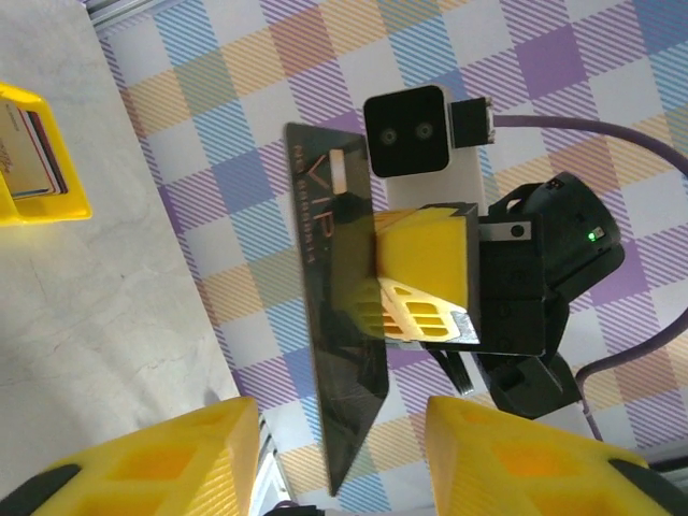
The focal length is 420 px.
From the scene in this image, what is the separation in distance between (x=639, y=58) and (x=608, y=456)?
783 millimetres

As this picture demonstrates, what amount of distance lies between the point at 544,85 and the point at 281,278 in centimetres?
52.8

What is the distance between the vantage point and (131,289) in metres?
0.522

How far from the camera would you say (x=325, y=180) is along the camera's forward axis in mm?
100

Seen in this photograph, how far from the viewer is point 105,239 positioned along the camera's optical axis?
1.668 feet

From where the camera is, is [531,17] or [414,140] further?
[531,17]

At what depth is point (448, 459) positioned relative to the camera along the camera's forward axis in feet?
0.244

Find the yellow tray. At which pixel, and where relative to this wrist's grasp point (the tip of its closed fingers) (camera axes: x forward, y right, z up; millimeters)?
(38,208), offset (282, -270, 81)

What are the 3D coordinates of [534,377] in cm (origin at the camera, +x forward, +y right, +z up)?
(27.0, 12.7, -7.6)

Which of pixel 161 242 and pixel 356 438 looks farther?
pixel 161 242

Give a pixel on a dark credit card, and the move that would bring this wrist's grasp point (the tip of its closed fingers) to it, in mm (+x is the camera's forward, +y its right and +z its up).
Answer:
[337, 321], offset (12, -1, 20)

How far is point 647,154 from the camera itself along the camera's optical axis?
0.650 metres

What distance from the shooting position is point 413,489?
76.0cm

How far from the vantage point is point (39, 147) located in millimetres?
396

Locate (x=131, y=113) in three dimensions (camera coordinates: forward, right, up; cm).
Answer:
(72.6, -35.8, 25.3)

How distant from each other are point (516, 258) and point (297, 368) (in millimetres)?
610

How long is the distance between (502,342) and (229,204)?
0.616m

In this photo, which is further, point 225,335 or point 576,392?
point 225,335

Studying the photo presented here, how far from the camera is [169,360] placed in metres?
0.547
